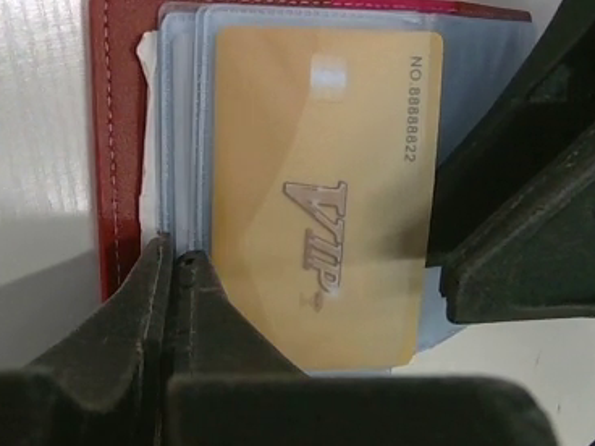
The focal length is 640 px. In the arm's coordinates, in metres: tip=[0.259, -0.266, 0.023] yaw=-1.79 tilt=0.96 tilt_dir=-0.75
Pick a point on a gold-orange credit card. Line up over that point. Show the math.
Gold-orange credit card: at (325, 112)
Going straight down, the gripper lands at: (167, 259)
Gap right in the picture ≈ 0.022 m
Gap up in the picture ≈ 0.036 m
Picture right, in the arm's axes = (cos(yaw), sin(yaw)) = (cos(-1.79), sin(-1.79)) = (-0.217, -0.976)
Picture up, in the arm's axes = (-sin(yaw), cos(yaw)) = (0.976, -0.217)
Move = gap right * picture right + gap up * picture up = 0.022 * (-0.217, -0.976) + 0.036 * (0.976, -0.217) = (0.030, -0.029) m
New position = tip + move = (0.259, -0.266) + (0.030, -0.029) = (0.289, -0.295) m
Length of the move = sqrt(0.030^2 + (-0.029)^2) = 0.042 m
Lined up before the move (within 0.02 m)? 0.042 >= 0.02, so no
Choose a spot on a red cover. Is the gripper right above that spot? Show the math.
Red cover: at (123, 8)
Going straight down, the gripper lands at: (167, 259)
Gap right in the picture ≈ -0.013 m
Gap up in the picture ≈ 0.059 m
Picture right, in the arm's axes = (cos(yaw), sin(yaw)) = (cos(-1.79), sin(-1.79)) = (-0.217, -0.976)
Picture up, in the arm's axes = (-sin(yaw), cos(yaw)) = (0.976, -0.217)
Move = gap right * picture right + gap up * picture up = -0.013 * (-0.217, -0.976) + 0.059 * (0.976, -0.217) = (0.060, 0.000) m
New position = tip + move = (0.259, -0.266) + (0.060, 0.000) = (0.319, -0.266) m
Length of the move = sqrt(0.060^2 + 0.000^2) = 0.060 m
Lined up (within 0.02 m)? 0.060 >= 0.02, so no
